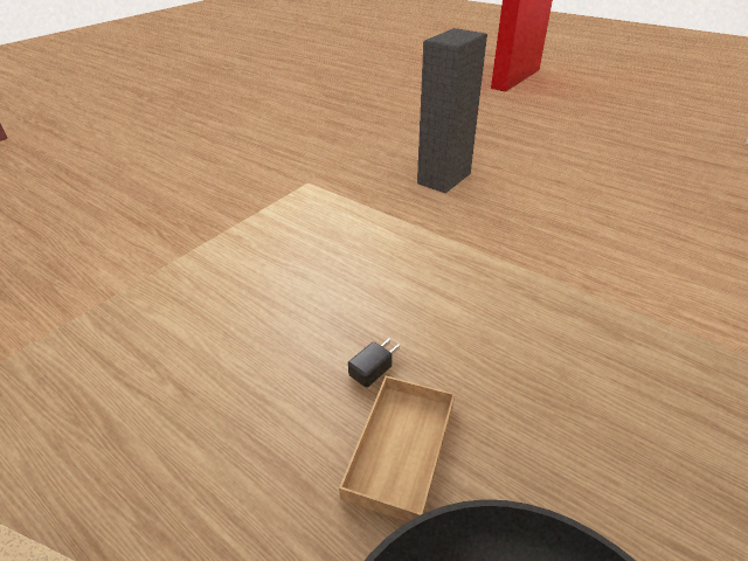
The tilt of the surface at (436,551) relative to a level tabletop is 54°.
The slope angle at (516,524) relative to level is 64°.
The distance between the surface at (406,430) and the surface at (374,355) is 8.2 cm.
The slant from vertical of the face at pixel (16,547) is 60°.
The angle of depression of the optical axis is 40°.
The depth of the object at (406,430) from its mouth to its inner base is 1.7 cm.
